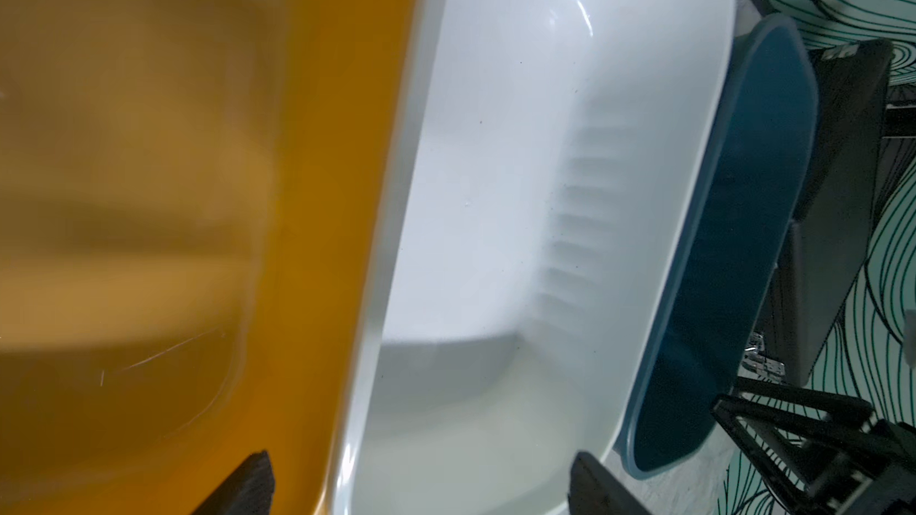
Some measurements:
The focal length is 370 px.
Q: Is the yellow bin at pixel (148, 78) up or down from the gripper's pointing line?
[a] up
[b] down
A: a
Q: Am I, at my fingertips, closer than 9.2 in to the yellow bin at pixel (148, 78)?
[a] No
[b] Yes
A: b
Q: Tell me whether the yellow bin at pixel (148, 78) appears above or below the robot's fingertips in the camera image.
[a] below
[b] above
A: b
